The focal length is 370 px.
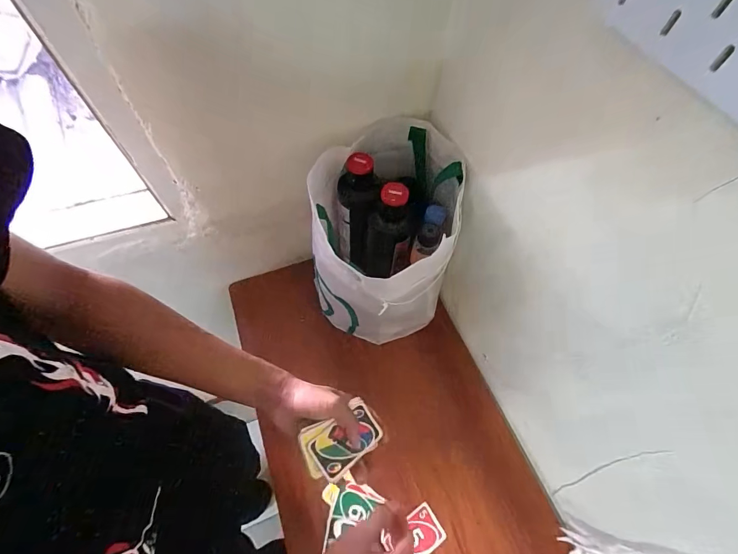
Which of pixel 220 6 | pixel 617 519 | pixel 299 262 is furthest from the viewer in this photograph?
pixel 299 262

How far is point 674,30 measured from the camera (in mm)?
226

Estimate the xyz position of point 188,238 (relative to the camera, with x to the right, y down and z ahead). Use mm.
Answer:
(-301, -66, 617)

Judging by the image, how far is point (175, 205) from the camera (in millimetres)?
550

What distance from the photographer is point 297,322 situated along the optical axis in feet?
2.593

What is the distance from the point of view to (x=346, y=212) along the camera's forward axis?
0.615 meters

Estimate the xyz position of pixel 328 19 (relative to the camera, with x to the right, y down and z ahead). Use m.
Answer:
(-0.030, -0.195, 0.269)

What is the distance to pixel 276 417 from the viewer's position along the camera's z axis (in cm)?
46.3

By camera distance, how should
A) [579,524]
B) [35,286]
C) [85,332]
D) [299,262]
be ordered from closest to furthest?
1. [35,286]
2. [85,332]
3. [579,524]
4. [299,262]

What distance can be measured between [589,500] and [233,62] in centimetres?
71.0

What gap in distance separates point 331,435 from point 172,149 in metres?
0.455

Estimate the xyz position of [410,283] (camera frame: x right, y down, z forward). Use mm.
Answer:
(54, 7, 478)

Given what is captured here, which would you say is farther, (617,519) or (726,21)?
(617,519)

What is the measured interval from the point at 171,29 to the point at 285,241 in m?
0.403

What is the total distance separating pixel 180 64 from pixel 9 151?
8.08 inches

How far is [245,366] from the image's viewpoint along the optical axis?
0.447 metres

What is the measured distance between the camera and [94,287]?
37.0 centimetres

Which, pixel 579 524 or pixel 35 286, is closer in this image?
pixel 35 286

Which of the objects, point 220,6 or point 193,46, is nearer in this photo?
point 220,6

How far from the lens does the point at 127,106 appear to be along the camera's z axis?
404 mm

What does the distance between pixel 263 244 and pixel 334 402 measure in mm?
373

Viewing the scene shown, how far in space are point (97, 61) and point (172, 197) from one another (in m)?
0.202

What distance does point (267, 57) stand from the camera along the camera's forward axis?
1.181 feet
